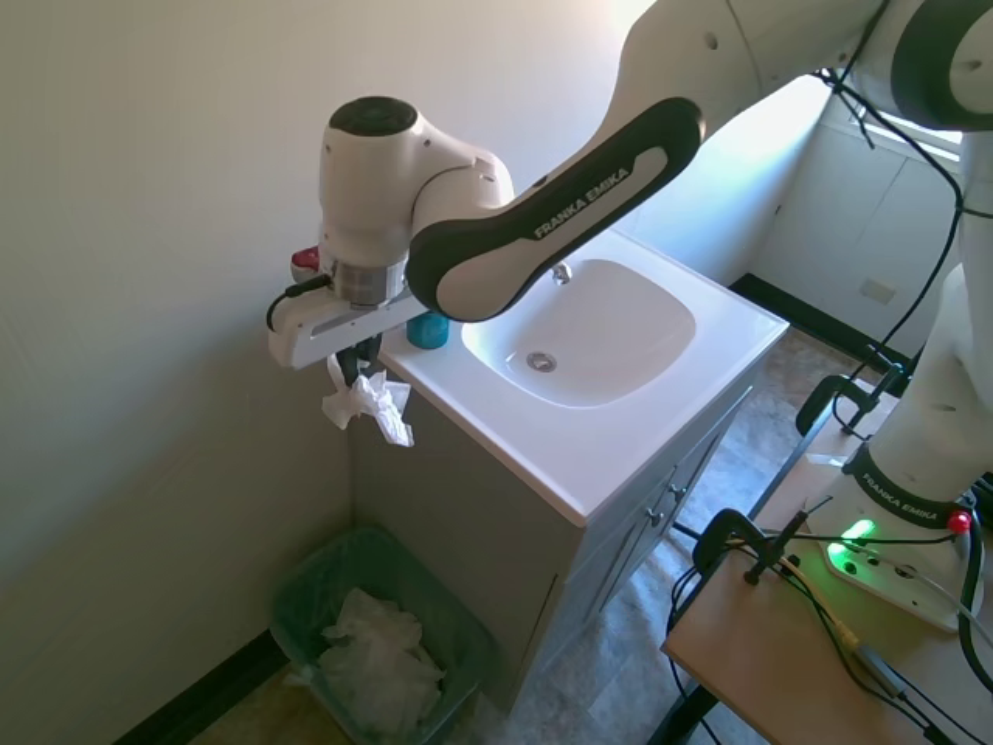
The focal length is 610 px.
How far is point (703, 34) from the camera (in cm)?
43.7
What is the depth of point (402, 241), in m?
0.572
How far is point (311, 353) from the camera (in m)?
0.624
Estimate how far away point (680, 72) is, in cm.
44.0
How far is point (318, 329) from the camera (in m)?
0.612
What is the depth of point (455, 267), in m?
0.475
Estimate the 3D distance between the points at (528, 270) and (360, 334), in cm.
24.4
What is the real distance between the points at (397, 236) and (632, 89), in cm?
23.7
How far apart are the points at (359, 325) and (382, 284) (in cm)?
7.8
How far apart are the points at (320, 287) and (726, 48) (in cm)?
39.8
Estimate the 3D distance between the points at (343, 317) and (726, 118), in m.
0.396
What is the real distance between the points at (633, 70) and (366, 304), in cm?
32.6
